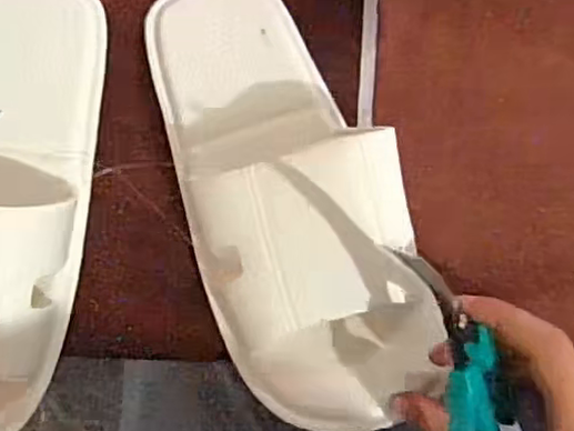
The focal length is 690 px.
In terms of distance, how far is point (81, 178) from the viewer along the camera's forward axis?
1.259 ft

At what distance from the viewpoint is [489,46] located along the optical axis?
45.9 centimetres

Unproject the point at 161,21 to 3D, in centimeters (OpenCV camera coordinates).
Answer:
(-7.7, -12.0, 41.5)

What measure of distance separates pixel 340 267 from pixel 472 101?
0.19m

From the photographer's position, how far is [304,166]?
0.35 metres

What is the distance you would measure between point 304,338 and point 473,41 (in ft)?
0.77

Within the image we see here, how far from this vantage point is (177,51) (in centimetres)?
40.9

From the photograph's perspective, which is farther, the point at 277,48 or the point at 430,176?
the point at 430,176

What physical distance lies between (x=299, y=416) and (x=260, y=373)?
2.8cm

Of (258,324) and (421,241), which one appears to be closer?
(258,324)

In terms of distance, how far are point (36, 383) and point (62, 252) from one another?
69 mm

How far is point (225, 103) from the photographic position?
0.40 m

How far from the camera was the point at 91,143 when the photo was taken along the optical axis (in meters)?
0.39

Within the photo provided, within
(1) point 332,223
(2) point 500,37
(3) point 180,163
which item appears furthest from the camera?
(2) point 500,37

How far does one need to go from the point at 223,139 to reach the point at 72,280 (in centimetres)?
11.7

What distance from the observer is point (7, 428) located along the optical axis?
1.110ft

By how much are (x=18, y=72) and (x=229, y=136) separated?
5.07 inches

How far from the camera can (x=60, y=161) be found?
0.38 m

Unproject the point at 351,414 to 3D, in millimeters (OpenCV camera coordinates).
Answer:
(32, 100, 355)

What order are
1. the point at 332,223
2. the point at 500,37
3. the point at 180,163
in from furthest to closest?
the point at 500,37 → the point at 180,163 → the point at 332,223

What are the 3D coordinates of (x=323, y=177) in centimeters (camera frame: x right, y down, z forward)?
(1.8, -1.9, 35.1)

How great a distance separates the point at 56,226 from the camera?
35.5 centimetres

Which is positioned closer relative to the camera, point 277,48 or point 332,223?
point 332,223
